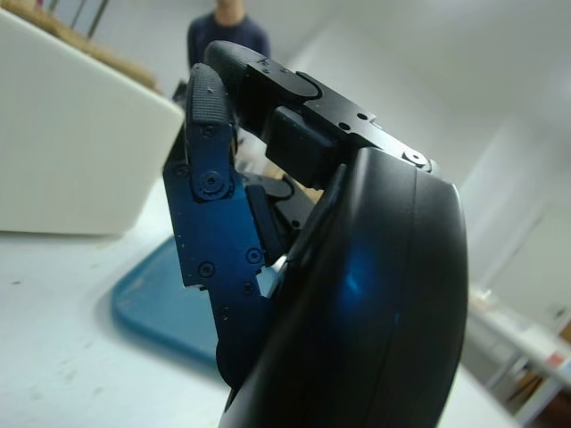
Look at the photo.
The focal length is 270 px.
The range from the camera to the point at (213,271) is 7.8 centimeters.
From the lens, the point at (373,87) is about 328.4 centimeters away.
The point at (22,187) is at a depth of 21.1 centimeters.
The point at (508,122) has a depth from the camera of 306.2 centimeters.
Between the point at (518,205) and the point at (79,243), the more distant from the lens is the point at (518,205).
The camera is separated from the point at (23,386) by 14.0 centimeters.
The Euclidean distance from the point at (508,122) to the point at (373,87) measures 159.4 centimeters.
